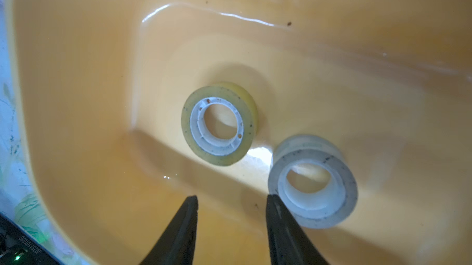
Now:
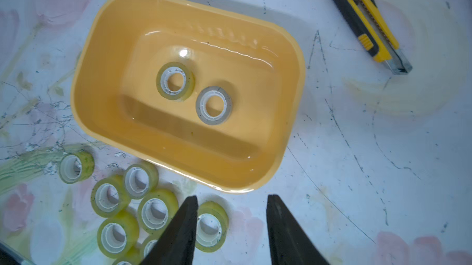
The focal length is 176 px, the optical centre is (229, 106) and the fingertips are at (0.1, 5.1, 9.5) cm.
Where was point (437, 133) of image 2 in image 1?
out of view
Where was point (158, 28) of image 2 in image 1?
out of view
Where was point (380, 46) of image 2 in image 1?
out of view
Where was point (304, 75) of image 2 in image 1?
out of view
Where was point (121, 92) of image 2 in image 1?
[131, 127]
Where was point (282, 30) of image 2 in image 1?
out of view
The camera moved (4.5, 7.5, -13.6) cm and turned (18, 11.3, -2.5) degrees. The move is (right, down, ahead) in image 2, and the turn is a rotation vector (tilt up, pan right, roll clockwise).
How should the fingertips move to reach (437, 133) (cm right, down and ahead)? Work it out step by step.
Match in image 1: out of view, so can't triangulate
Depth ≈ 20.6 cm
Right of the camera ≈ 24.5 cm
Down from the camera ≈ 3.0 cm
From the fingertips = (right, down, depth) - fingertips = (24.5, 3.0, 20.6) - (0.1, 5.1, 9.5) = (24.4, -2.1, 11.1) cm
Between the fingers? no
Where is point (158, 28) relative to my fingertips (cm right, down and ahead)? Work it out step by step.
Match in image 1: out of view, so can't triangulate
Depth ≈ 25.7 cm
Right of the camera ≈ -10.4 cm
Down from the camera ≈ -10.5 cm
From the fingertips = (right, down, depth) - fingertips = (-10.4, -10.5, 25.7) - (0.1, 5.1, 9.5) = (-10.5, -15.6, 16.2) cm
Between the fingers? no
